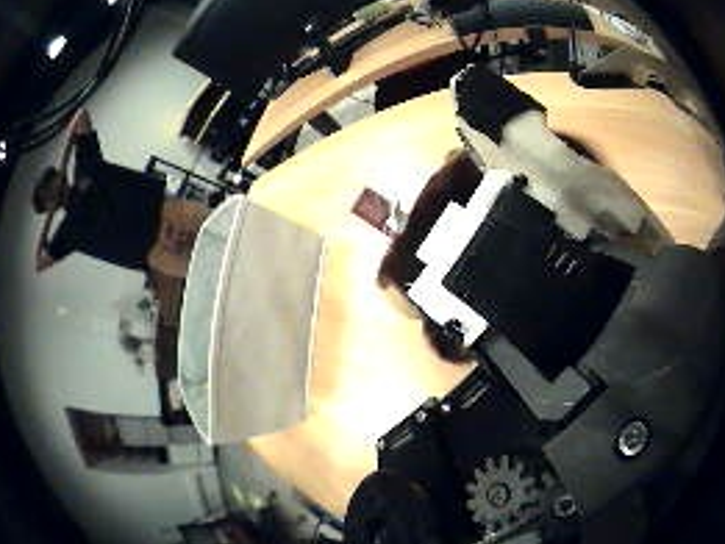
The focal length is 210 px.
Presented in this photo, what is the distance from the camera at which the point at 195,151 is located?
2.03 metres

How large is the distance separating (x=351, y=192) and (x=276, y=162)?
223.8 centimetres

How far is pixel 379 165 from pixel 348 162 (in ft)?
0.27

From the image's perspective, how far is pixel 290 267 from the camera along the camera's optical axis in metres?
0.30

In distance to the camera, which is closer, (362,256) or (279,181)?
(362,256)

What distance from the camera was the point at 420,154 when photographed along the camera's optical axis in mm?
289

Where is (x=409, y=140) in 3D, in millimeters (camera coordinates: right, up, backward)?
(78, 219, -308)

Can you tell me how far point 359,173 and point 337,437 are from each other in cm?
43.2

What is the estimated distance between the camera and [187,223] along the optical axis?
0.83m

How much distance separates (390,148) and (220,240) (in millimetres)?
388

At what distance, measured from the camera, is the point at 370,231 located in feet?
1.01

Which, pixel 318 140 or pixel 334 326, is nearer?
pixel 334 326

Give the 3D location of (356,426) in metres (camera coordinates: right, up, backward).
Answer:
(-0.008, -0.209, -0.245)

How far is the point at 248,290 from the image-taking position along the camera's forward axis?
0.24 metres

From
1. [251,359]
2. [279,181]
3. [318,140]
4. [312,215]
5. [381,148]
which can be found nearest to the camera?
[251,359]

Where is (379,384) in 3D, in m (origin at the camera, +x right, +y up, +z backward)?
(0.021, -0.142, -0.244)

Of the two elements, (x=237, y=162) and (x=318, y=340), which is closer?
(x=318, y=340)

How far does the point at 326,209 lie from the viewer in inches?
15.07

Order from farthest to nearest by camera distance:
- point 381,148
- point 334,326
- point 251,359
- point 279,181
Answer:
point 279,181
point 381,148
point 334,326
point 251,359

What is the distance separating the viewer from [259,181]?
25.37 inches

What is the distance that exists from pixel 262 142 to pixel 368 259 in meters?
0.56

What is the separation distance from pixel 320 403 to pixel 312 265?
0.720ft

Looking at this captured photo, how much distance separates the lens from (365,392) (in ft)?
0.82
